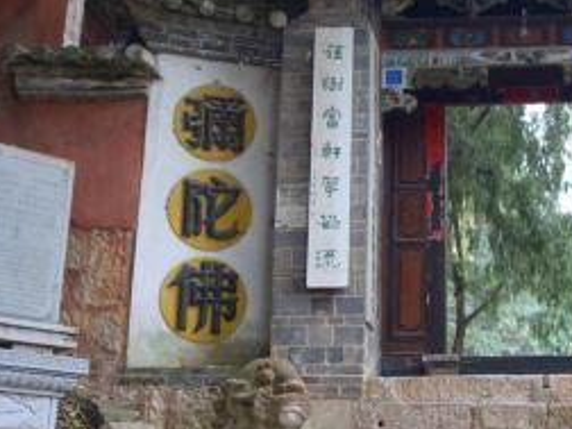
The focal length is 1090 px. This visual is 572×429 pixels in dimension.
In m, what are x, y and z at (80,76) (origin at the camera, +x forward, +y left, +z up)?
(7.20, 1.32, 0.90)

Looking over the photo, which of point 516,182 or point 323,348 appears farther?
point 516,182

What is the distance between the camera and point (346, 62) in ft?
23.2

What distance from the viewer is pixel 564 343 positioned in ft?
42.5

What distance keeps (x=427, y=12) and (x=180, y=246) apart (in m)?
2.63

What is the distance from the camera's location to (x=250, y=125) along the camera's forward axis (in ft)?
24.1

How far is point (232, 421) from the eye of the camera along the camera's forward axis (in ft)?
14.3

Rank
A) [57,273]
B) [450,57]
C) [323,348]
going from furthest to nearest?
[450,57], [323,348], [57,273]

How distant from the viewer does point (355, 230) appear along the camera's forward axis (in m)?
6.81

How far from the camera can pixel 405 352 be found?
323 inches

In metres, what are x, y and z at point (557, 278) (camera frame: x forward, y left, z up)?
(11.51, -2.92, -0.69)

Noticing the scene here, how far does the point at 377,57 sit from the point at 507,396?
2.68 meters

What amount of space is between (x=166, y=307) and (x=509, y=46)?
3119 mm

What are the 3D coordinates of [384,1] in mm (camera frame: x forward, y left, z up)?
(7904, -724, 1571)

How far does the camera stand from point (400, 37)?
798cm

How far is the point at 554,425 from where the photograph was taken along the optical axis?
19.1 feet

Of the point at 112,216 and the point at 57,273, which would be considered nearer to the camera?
the point at 57,273

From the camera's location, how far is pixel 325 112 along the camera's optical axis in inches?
276

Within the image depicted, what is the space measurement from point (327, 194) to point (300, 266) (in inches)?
19.0

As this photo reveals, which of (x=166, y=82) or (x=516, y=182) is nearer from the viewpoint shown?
(x=166, y=82)

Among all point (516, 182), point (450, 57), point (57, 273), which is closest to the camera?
point (57, 273)

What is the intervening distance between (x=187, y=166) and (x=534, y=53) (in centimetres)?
264

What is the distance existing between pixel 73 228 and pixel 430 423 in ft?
8.48
